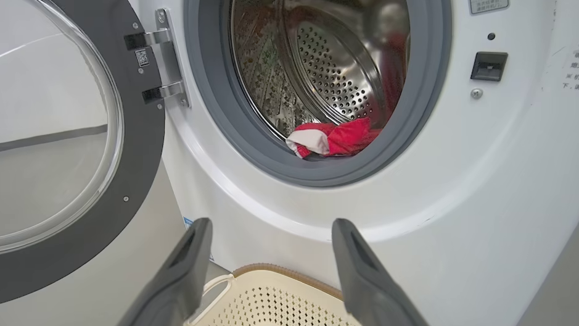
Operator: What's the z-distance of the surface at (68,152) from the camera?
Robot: 15.6 inches
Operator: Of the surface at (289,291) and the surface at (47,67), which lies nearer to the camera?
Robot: the surface at (47,67)
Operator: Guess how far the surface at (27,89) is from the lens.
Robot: 13.8 inches
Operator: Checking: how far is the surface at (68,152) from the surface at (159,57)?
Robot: 7.4 inches
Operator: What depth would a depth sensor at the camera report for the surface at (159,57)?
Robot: 17.8 inches
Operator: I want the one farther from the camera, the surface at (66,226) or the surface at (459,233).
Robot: the surface at (66,226)
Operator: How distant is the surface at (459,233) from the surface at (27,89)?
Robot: 20.6 inches
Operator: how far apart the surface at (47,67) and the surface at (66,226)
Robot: 8.4 inches
